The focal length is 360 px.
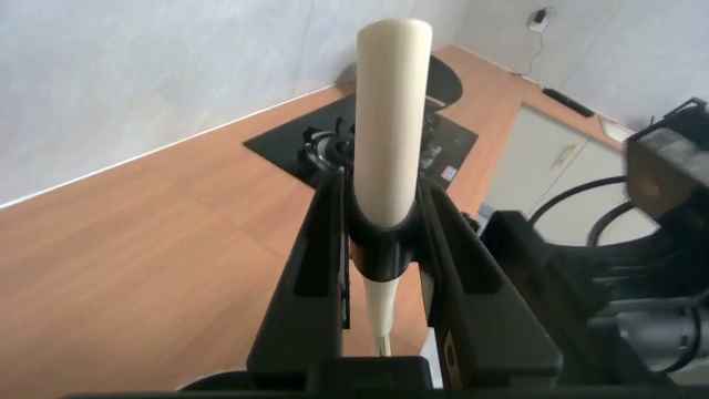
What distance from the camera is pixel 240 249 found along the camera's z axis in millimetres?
536

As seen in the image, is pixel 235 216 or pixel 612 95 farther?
pixel 612 95

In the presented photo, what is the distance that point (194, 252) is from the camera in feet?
1.662

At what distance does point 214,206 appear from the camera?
57.3 centimetres

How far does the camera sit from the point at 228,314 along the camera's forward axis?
1.497 ft

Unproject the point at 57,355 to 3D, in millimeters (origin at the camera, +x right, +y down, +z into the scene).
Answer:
(-299, 156, 361)

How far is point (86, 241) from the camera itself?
0.463 m

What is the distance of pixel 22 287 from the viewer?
15.64 inches

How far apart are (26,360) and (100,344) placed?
0.059m

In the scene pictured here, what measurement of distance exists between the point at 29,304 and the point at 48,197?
0.168 m

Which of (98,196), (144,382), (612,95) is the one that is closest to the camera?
(144,382)

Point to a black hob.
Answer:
(298, 139)

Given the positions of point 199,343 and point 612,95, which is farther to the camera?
point 612,95

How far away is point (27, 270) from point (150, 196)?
0.175m

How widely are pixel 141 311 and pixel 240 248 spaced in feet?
0.509

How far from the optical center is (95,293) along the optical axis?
41.9 centimetres

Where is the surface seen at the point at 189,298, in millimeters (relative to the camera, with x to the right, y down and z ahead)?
(-205, 122, 454)

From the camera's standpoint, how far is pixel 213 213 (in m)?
0.564
